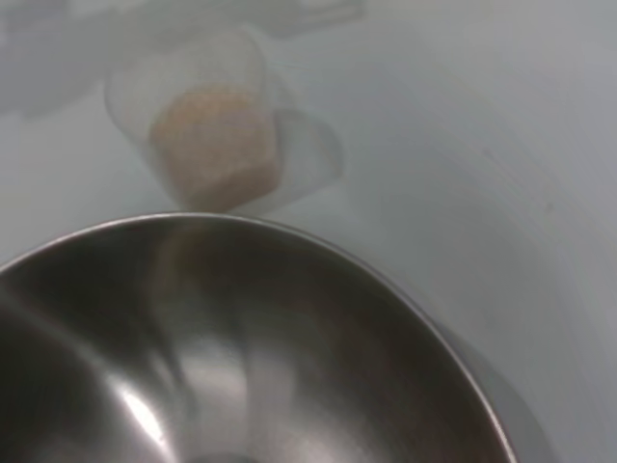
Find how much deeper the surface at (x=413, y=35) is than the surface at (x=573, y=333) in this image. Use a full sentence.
The surface at (x=413, y=35) is farther from the camera than the surface at (x=573, y=333) by 4.0 inches.
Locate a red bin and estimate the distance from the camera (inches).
This photo doesn't show any red bin.
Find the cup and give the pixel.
(x=213, y=126)
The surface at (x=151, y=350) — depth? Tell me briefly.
The depth at the surface at (x=151, y=350) is 10.0 inches.
